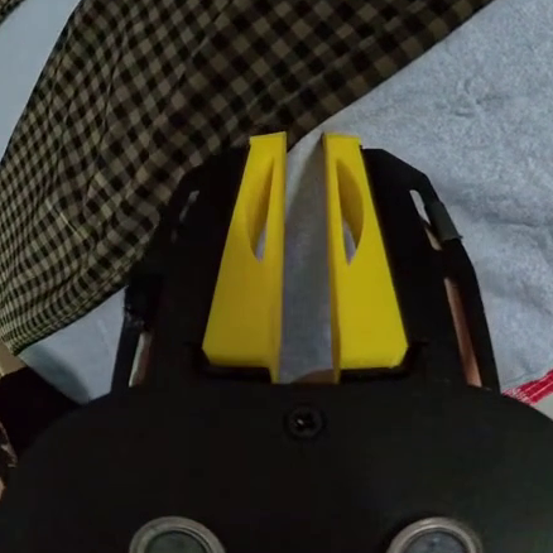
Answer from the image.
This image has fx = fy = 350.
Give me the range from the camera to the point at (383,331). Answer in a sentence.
In camera coordinates, the point at (383,331) has a depth of 70 millimetres.
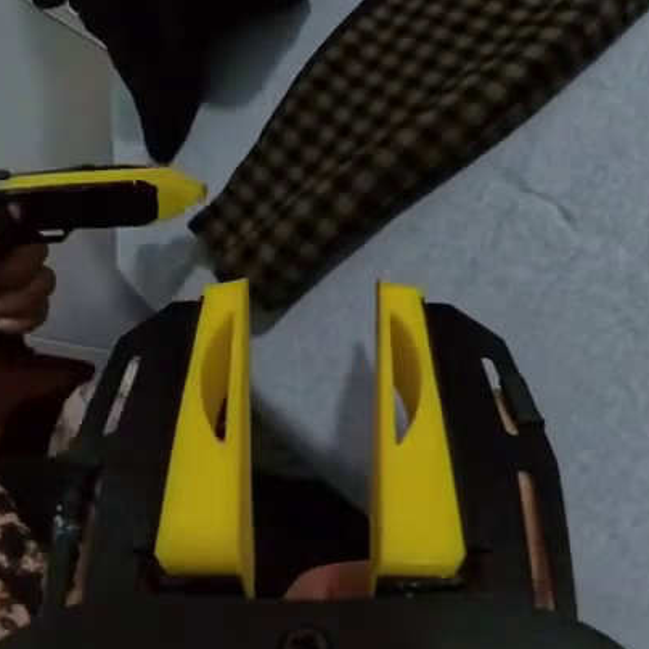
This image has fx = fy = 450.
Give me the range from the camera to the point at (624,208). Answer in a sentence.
In camera coordinates, the point at (624,208) has a depth of 196 millimetres.
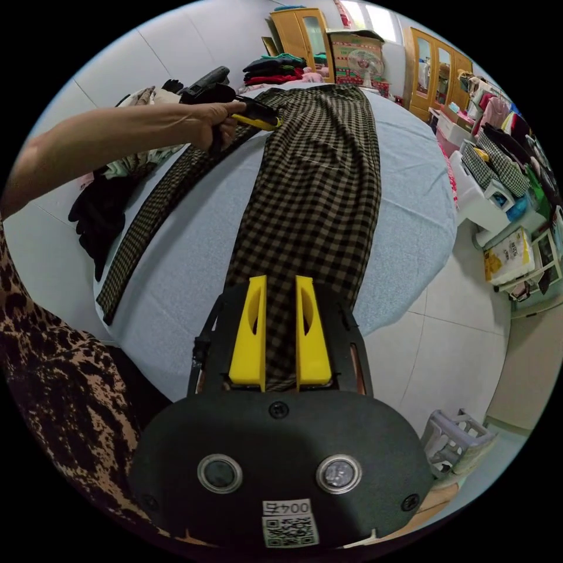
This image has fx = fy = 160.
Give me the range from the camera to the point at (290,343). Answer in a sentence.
In camera coordinates, the point at (290,343) has a depth of 224 millimetres.
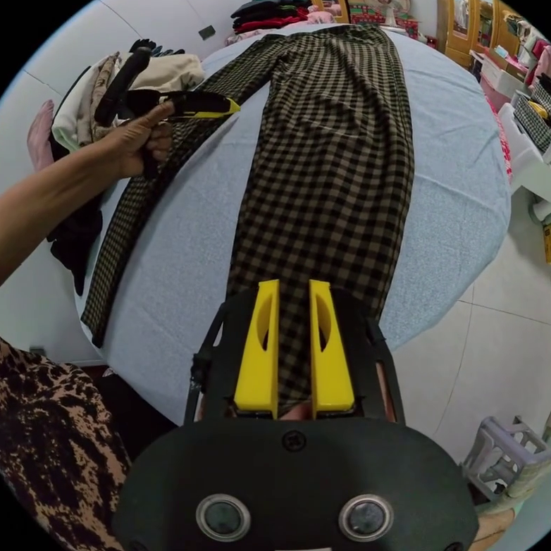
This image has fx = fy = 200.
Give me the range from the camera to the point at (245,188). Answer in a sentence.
In camera coordinates, the point at (245,188) has a depth of 301 millimetres.
